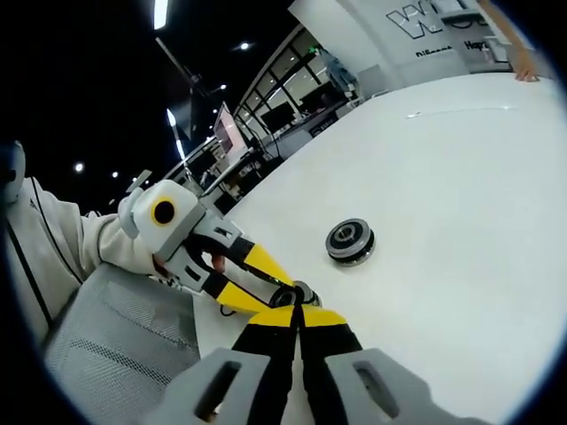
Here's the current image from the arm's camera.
Question: Looking at this photo, what's the depth of the wheel near [298, 294]? Roughly is fine. Tell me briefly.
Answer: Estimated at 13 centimeters.

Question: Judging from the image, how far is the wheel near [298, 294] from pixel [322, 121]? Roughly is fine. Tell me briefly.
Answer: Roughly 232 centimeters in a straight line.

Question: I'd like to know which is nearer the camera: pixel [322, 121] or pixel [301, 194]. Tell me briefly.
Answer: It looks like pixel [301, 194] is nearer.

Question: Depth check: is pixel [450, 213] in front of pixel [244, 148] from the camera's point of view? Return a boolean.
Answer: True

Question: What distance is pixel [164, 118] from the camera at? Roughly is fine. Tell me briefly.
Answer: 281 centimeters, roughly.

